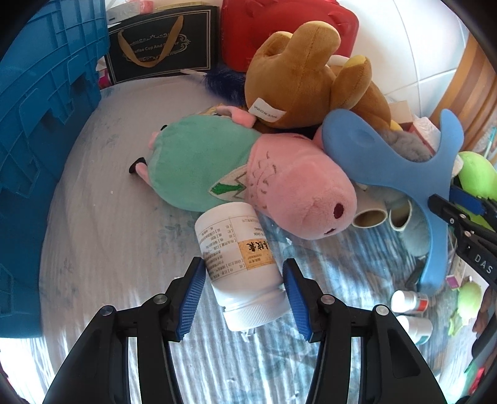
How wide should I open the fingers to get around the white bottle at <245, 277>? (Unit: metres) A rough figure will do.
Close to 0.04 m.
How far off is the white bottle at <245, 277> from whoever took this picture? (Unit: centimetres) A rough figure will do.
The camera is 10 cm from the white bottle at <245, 277>.
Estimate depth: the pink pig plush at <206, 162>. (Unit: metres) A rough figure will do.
I'd estimate 0.14 m.
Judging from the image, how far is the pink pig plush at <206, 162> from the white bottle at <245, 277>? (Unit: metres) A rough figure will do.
Roughly 0.09 m in a straight line.
